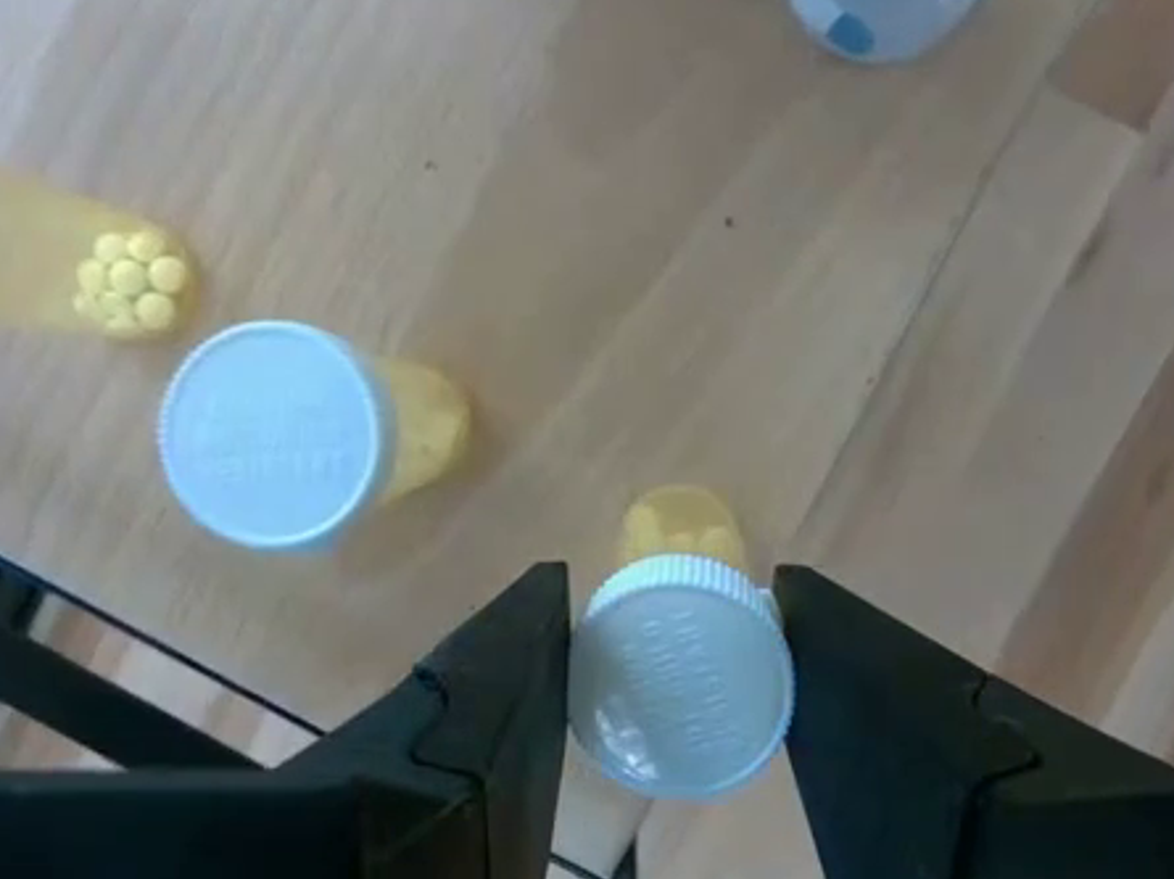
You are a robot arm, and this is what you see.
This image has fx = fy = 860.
Right or left: which direction should I push the white cap located at (x=275, y=426) to widen its gap from the photo's centre line?
=> left
If this photo were flipped left-to-right, on which side would the white cap located at (x=275, y=426) appear, left or right?
=> right
